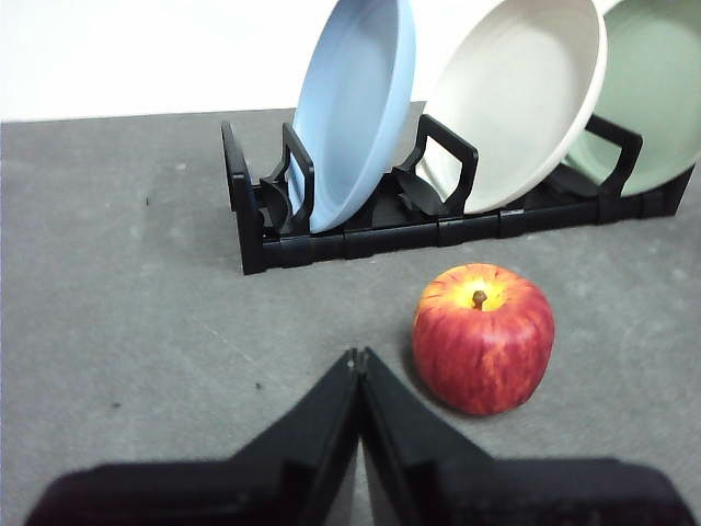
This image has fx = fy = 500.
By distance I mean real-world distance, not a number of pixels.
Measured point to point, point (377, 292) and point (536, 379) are 142 mm apart.
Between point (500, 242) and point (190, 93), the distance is 498 mm.
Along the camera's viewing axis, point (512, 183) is 394 mm out.
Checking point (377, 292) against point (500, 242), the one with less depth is point (377, 292).
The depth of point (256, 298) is 351 mm.
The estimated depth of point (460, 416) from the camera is 270 mm.
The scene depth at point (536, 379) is 245 mm.
